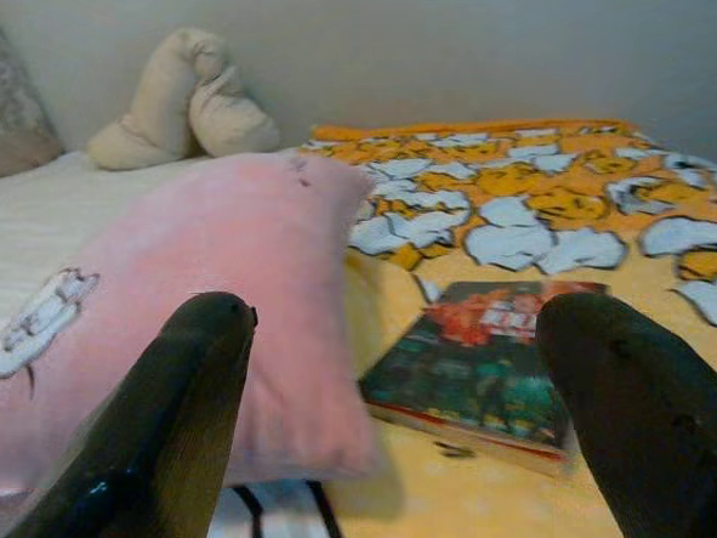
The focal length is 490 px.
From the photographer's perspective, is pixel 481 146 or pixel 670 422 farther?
pixel 481 146

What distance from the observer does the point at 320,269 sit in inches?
12.57

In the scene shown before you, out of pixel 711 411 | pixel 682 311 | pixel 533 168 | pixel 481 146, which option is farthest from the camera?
pixel 481 146

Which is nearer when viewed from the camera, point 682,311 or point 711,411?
point 711,411

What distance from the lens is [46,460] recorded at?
0.238 meters

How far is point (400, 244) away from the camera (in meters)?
0.617

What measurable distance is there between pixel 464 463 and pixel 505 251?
0.352 m

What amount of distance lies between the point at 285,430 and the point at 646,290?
38.3cm

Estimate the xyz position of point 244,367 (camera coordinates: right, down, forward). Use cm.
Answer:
(-2.3, 2.0, 9.8)

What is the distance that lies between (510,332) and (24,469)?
0.311 metres

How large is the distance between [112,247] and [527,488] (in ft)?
0.956

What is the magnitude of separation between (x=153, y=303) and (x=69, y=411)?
64 mm

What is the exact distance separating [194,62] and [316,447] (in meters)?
1.184

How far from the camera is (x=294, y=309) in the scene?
0.898 feet

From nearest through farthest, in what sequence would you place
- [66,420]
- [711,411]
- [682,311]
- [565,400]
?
1. [711,411]
2. [565,400]
3. [66,420]
4. [682,311]

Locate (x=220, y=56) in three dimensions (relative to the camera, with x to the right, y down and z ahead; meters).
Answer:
(-0.341, -0.523, 1.199)

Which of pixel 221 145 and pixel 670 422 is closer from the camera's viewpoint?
pixel 670 422

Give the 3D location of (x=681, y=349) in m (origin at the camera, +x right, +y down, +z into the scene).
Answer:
(0.049, 0.012, 0.074)

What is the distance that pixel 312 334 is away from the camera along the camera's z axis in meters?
0.268

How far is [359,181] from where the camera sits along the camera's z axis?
0.499 meters

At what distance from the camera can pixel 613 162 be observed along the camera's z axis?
2.851ft

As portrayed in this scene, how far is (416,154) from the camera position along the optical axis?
1.062 metres

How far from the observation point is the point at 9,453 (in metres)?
0.239
